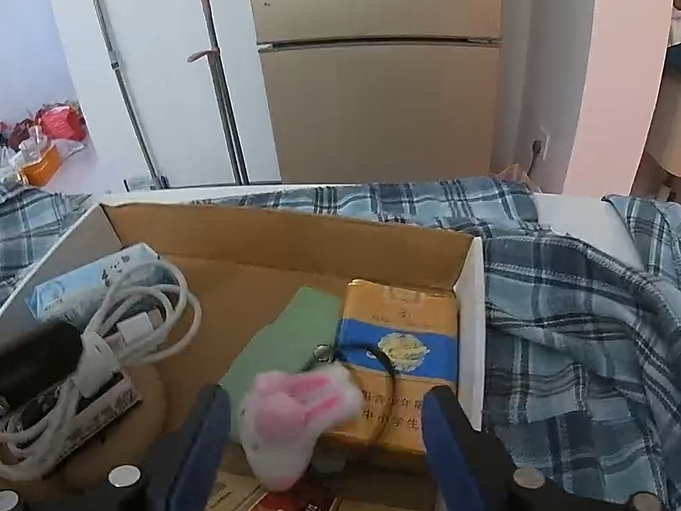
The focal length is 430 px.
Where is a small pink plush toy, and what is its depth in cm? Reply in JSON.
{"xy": [286, 410], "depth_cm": 14.6}
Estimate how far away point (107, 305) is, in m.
0.197
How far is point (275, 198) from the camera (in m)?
0.316
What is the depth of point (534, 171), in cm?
125.0
